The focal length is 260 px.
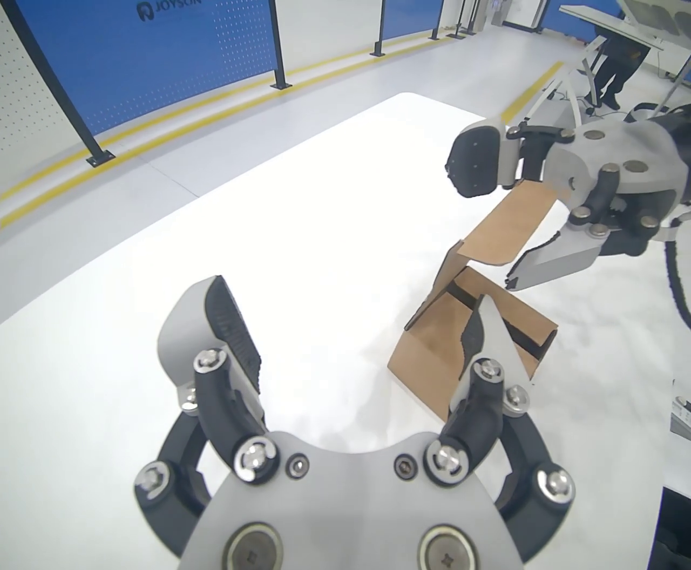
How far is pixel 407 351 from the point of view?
0.19m

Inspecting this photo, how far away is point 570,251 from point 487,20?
20.716 ft

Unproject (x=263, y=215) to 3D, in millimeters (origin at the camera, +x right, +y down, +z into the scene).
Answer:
(-116, -93, 339)

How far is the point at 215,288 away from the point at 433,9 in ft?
14.12

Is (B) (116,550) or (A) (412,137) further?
(A) (412,137)

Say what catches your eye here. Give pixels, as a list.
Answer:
- carton (426, 352)

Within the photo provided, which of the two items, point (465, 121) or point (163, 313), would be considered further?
point (465, 121)

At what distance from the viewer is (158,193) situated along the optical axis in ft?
4.24

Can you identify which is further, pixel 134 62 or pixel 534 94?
pixel 534 94

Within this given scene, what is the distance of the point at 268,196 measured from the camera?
0.36m

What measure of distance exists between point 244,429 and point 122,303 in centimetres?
28.2

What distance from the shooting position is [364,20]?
2231mm

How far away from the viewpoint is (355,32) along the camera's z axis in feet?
7.35

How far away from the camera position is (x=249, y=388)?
0.287 ft

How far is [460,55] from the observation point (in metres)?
2.83

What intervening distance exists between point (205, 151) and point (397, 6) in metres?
2.56

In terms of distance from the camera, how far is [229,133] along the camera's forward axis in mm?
1641

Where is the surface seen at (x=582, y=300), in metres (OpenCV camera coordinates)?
(0.269, 0.017, 0.289)
